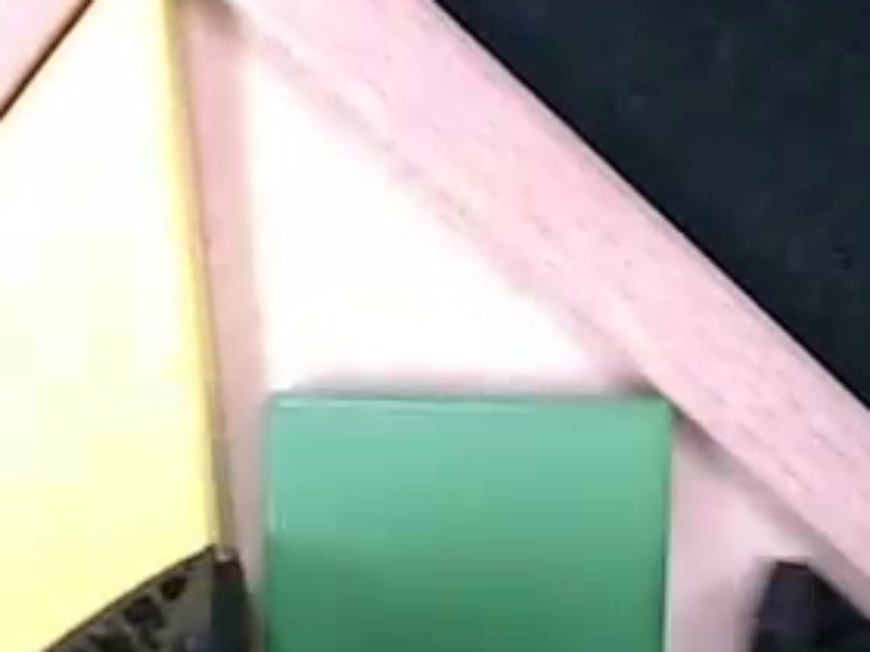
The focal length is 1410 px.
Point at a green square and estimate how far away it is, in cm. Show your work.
Pixel: (464, 594)
Opposite edges: (265, 588), (663, 596)
Size in pixels = sqrt((663 - 265)**2 + (596 - 588)**2) = 398 px
Actual size ~ 3.6 cm
Depth = focal length * actual size / size in pixels = 1410 * 3.6 / 398 = 12.8 cm
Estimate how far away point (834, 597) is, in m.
0.121
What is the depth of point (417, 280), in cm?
12.8
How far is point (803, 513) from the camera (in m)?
0.133
